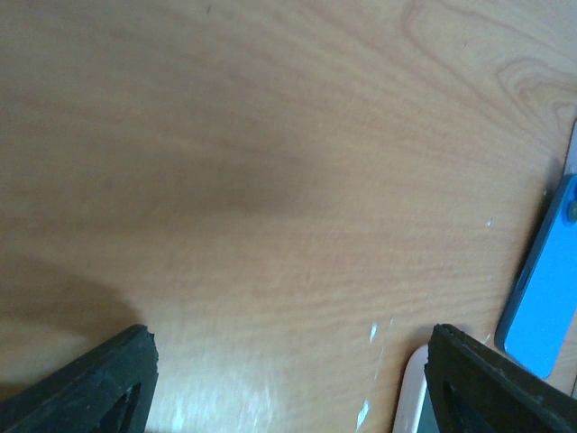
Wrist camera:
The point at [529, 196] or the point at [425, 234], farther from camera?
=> point at [529, 196]
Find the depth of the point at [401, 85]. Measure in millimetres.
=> 152
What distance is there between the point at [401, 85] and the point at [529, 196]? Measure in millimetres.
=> 161
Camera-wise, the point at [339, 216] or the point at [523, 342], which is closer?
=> point at [339, 216]
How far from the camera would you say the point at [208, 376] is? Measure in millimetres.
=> 111
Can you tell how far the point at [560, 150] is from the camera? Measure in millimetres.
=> 275
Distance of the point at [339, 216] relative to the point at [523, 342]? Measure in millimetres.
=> 196
